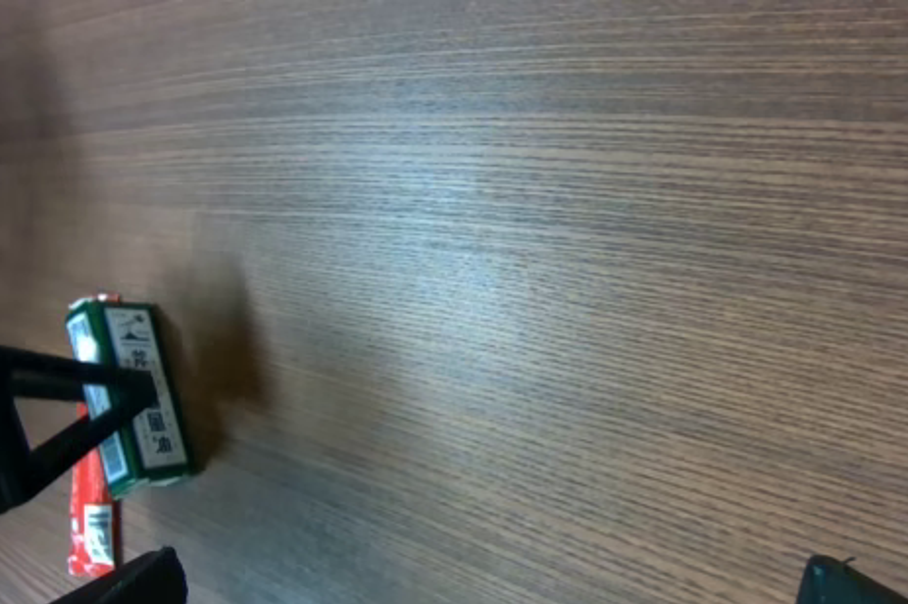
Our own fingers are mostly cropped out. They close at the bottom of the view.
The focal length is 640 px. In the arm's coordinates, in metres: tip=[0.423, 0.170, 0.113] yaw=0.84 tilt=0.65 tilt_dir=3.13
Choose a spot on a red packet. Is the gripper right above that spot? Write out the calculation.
Red packet: at (93, 508)
Spot straight below the gripper: (664, 475)
Offset right in the picture ~ -0.304 m
Offset up in the picture ~ -0.040 m
Picture right, in the arm's axes = (cos(yaw), sin(yaw)) = (cos(0.84), sin(0.84)) = (0.667, 0.745)
Picture up, in the arm's axes = (-sin(yaw), cos(yaw)) = (-0.745, 0.667)
Move = offset right * picture right + offset up * picture up = -0.304 * (0.667, 0.745) + (-0.040) * (-0.745, 0.667) = (-0.173, -0.253) m
Goal = tip + move = (0.423, 0.170) + (-0.173, -0.253) = (0.250, -0.083) m
Length of the move = sqrt((-0.173)**2 + (-0.253)**2) = 0.306 m
Lined up (within 0.02 m)? 0.306 >= 0.02, so no
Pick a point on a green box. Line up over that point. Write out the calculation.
Green box: at (114, 336)
Spot straight below the gripper: (664, 475)
Offset right in the picture ~ -0.261 m
Offset up in the picture ~ 0.051 m
Picture right, in the arm's axes = (cos(yaw), sin(yaw)) = (cos(0.84), sin(0.84)) = (0.667, 0.745)
Picture up, in the arm's axes = (-sin(yaw), cos(yaw)) = (-0.745, 0.667)
Move = offset right * picture right + offset up * picture up = -0.261 * (0.667, 0.745) + 0.051 * (-0.745, 0.667) = (-0.212, -0.160) m
Goal = tip + move = (0.423, 0.170) + (-0.212, -0.160) = (0.211, 0.010) m
Length of the move = sqrt((-0.212)**2 + (-0.160)**2) = 0.266 m
Lined up before moving (within 0.02 m)? 0.266 >= 0.02, so no
